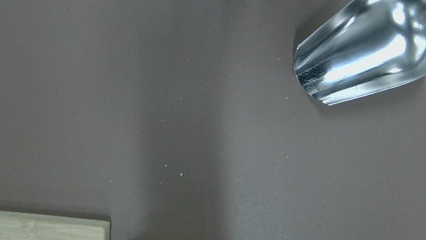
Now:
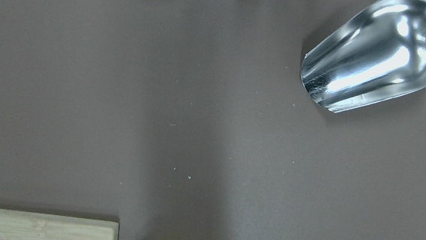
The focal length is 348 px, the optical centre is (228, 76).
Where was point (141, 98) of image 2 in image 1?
[130, 94]
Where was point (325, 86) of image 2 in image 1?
[319, 78]
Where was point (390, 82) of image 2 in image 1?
[386, 72]
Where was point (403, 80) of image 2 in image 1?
[399, 69]
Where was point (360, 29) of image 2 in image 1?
[354, 17]
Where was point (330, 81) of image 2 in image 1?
[324, 72]
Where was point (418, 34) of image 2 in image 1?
[414, 21]
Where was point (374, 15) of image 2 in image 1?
[369, 2]
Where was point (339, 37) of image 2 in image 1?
[333, 26]
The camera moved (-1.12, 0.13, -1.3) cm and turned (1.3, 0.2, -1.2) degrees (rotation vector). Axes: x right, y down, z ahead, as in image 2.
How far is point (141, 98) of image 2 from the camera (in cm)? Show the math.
Same point in image 1: (130, 94)
Lens distortion: small
With the camera's turn undone = (130, 94) rotated by (-1.3, -0.2, 1.2) degrees = (128, 100)
Parallax in x = 128 - 141 = -13 px
Pixels from centre = 128 - 228 = -100 px
Depth = (focal length × move right - pixels from centre × move ahead) / parallax = (348 × (-1.12) - (-100) × (-1.3)) / (-13) = (-389.76 - 130) / (-13) = -519.76 / (-13) = 40.0 cm
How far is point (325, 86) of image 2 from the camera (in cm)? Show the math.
Same point in image 1: (319, 78)
Lens distortion: small
With the camera's turn undone = (319, 78) rotated by (-1.3, -0.2, 1.2) degrees = (318, 88)
Parallax in x = 318 - 325 = -7 px, too small to triangulate
Depth by eye ≈ 37.3 cm
